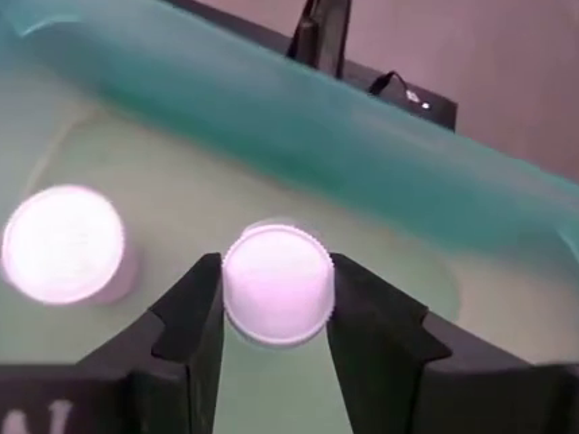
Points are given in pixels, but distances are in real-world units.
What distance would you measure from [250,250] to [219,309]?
0.70 inches

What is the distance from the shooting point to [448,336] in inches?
2.90

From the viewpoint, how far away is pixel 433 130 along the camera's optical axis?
0.120m

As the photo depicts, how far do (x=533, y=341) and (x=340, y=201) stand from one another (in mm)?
91

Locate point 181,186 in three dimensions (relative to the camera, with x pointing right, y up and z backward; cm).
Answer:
(-4.1, 1.1, -16.2)

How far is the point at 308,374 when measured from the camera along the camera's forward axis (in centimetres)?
15.8

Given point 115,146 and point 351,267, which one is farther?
point 115,146

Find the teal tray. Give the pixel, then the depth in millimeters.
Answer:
(508, 221), 149 millimeters

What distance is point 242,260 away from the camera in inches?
3.83

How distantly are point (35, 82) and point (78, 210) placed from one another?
2.78 inches

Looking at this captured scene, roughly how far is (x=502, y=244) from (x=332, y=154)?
71mm

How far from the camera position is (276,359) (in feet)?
0.514

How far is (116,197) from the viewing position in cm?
15.5

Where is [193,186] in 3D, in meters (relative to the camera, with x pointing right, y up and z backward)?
(-0.036, 0.011, -0.163)

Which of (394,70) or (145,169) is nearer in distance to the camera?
(145,169)

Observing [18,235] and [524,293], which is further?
[524,293]

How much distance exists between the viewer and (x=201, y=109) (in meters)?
0.147

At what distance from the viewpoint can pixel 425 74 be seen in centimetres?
20.4
